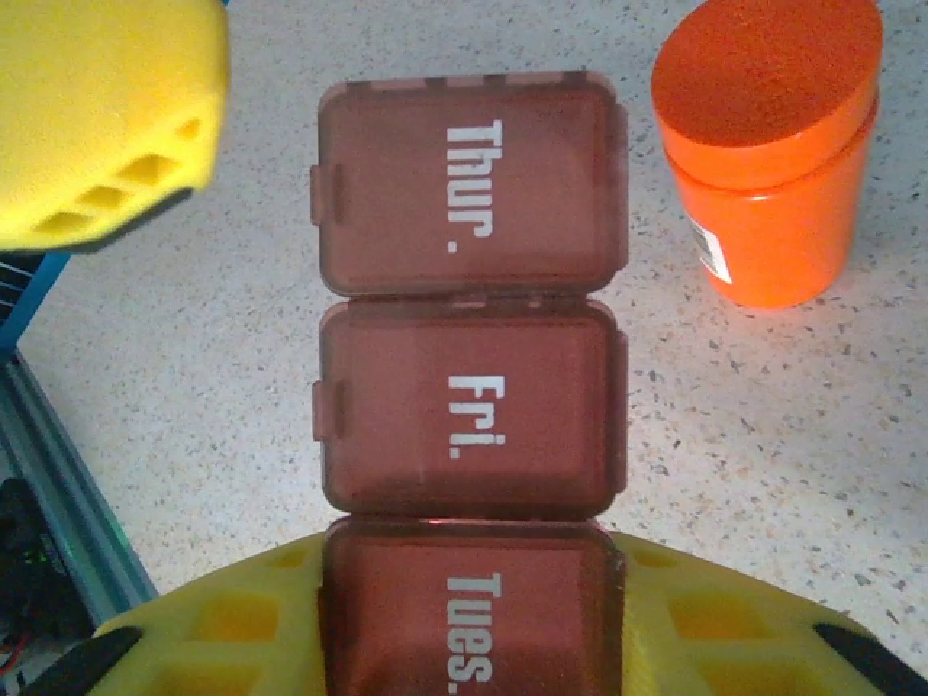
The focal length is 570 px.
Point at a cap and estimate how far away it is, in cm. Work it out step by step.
Pixel: (456, 184)
Edge pixels: (312, 190), (627, 180)
Apparent span = √((627 - 312)² + (190 - 180)²) = 315 px
True span ≈ 4.1 cm
Distance from the camera = focal length · true span / apparent span = 570 · 4.1 / 315 = 7.4 cm
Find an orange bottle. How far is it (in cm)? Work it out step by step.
Pixel: (764, 97)
Edge pixels: (666, 154), (866, 154)
Apparent span = 866 - 666 = 200 px
True span ≈ 4.9 cm
Distance from the camera = focal length · true span / apparent span = 570 · 4.9 / 200 = 14.0 cm
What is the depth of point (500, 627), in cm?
7.1
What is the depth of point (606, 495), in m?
0.072
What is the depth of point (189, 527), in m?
0.341
